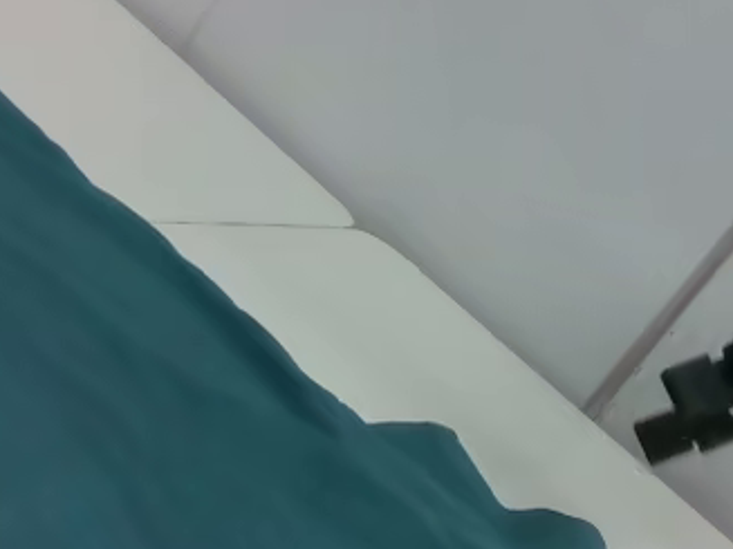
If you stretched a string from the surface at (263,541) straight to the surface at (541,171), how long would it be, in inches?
16.4 inches
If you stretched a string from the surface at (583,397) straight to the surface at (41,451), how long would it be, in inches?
18.1 inches
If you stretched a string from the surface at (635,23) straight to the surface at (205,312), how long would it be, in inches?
13.4 inches
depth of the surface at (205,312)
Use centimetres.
59.1 centimetres
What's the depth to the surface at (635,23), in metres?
0.792 metres
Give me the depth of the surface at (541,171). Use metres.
0.826 metres
